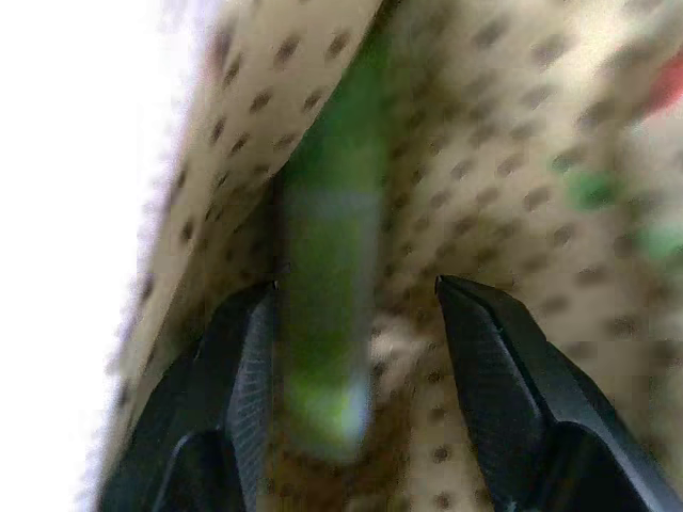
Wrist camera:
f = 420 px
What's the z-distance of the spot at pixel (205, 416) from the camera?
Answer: It's about 6.1 cm away.
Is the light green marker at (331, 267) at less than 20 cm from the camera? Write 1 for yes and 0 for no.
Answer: 1
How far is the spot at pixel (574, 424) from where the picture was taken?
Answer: Around 5.9 cm.
